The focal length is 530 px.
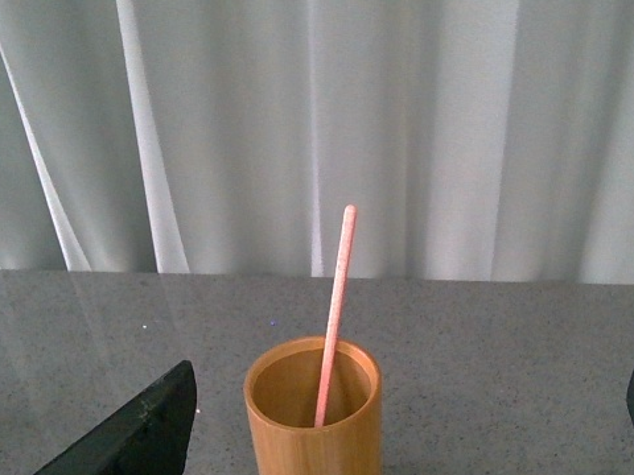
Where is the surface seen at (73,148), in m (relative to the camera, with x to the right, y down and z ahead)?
(-0.274, -0.100, 0.618)

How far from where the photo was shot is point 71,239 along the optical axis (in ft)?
2.25

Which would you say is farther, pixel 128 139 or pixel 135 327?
pixel 128 139

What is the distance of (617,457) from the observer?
396mm

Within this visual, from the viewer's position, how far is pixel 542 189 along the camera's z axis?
22.77 inches

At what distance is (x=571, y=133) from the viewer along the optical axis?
21.60 inches

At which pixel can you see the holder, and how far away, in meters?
(313, 463), 0.291 meters

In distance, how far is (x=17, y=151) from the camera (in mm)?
655

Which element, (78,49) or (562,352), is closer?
(562,352)

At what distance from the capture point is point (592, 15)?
488 millimetres

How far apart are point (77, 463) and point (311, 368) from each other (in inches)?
11.38

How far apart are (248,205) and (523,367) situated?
1.209 feet

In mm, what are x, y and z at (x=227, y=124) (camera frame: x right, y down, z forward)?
(-98, -126, 601)

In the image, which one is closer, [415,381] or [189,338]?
[415,381]

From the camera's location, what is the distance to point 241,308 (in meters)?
0.62

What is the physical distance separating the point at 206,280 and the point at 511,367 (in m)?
0.38

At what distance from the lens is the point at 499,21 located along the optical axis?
0.49m

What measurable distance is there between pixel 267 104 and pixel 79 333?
0.33 m
